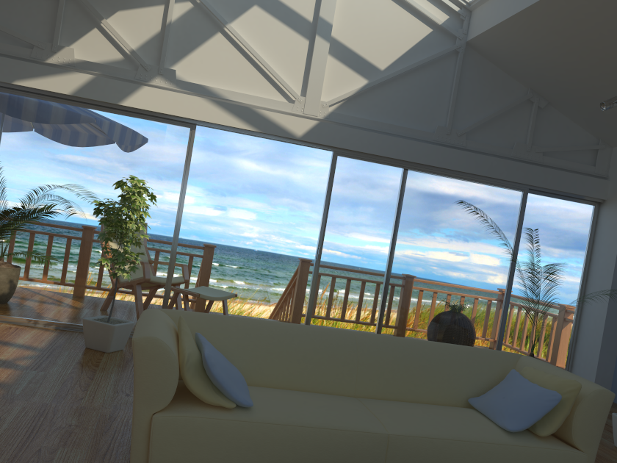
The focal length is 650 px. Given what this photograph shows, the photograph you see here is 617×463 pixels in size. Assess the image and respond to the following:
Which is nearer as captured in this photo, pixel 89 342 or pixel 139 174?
pixel 89 342

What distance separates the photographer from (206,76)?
5908mm

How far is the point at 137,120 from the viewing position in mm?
5827

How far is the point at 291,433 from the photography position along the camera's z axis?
9.60 feet

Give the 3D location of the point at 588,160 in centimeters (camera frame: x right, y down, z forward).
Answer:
(291, -74, 670)

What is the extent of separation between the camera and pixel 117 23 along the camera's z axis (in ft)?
18.8

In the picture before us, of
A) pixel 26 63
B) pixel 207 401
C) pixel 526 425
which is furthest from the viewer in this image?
pixel 26 63

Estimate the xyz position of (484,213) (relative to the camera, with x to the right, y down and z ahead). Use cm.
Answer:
(176, -18, 646)

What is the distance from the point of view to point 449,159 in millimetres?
6291

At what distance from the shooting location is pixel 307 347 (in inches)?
143

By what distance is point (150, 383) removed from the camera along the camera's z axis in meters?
2.83

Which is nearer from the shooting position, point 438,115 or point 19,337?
point 19,337

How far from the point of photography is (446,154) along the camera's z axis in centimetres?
628

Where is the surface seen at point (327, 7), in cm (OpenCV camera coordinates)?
(17, -206, 604)

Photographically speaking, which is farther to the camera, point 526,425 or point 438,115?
point 438,115

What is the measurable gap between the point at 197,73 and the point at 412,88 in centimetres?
204

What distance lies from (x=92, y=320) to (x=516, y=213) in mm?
4137

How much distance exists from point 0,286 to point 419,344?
12.3ft

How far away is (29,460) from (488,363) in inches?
99.7

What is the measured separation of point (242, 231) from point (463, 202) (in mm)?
7236

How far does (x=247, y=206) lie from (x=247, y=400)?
9.76m

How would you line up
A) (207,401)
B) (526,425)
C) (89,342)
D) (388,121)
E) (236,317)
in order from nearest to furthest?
1. (207,401)
2. (526,425)
3. (236,317)
4. (89,342)
5. (388,121)

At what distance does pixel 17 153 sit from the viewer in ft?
18.5
